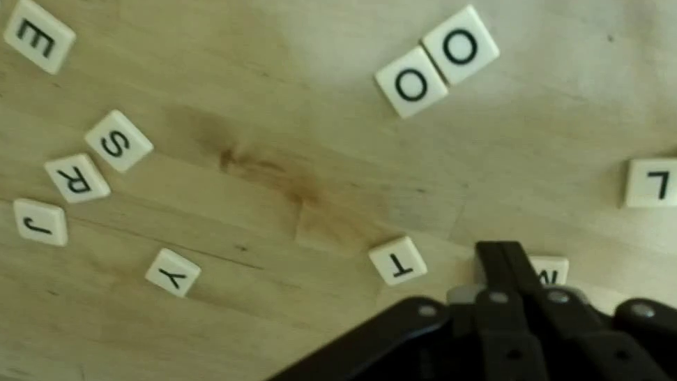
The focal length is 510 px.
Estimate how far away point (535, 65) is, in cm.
17.0
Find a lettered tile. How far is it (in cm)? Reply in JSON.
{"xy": [459, 45], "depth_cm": 16.6}
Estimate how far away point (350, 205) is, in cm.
20.4
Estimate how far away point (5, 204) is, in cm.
21.8
